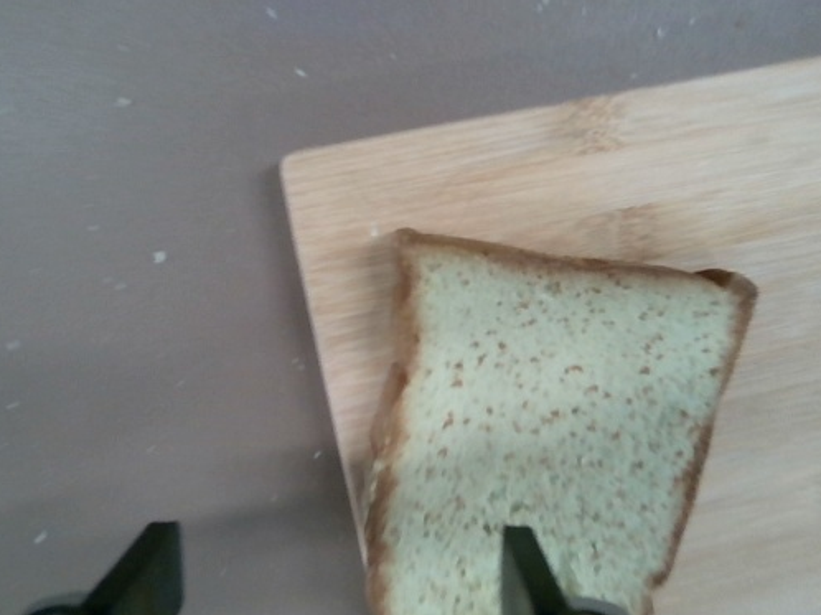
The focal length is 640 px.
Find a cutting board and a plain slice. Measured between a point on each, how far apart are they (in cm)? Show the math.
Cutting board: at (767, 173), depth ≈ 20.9 cm
Plain slice: at (554, 388), depth ≈ 20.1 cm
Difference across the image ≈ 10.1 cm
Depth difference = 20.9 − 20.1 = 0.8 cm
Distance = √(difference across the image² + depth difference²) = √(10.1² + 0.8²) = 10.1 cm
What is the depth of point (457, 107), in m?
0.206
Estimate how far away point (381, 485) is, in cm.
20.2
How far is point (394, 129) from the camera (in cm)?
20.6
